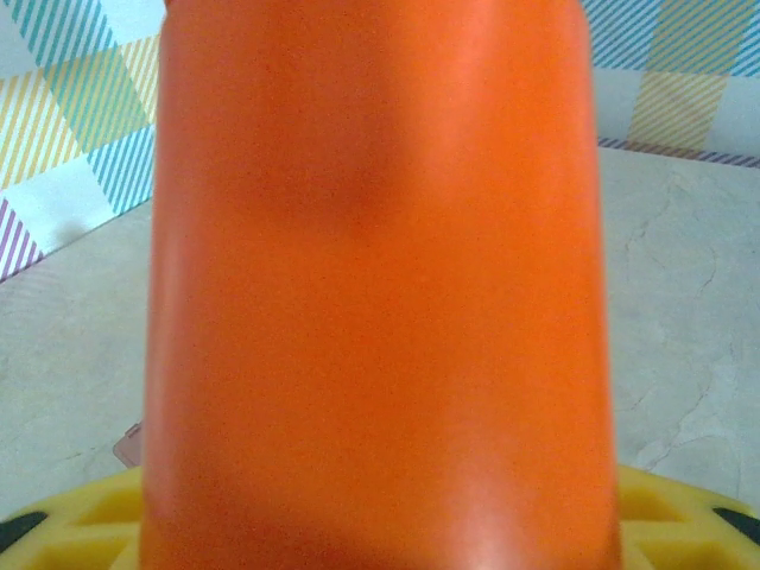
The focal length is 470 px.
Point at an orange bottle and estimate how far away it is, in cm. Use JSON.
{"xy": [378, 394], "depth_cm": 4.8}
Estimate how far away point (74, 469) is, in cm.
29.3
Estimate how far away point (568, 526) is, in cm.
5.1
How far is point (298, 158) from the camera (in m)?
0.049
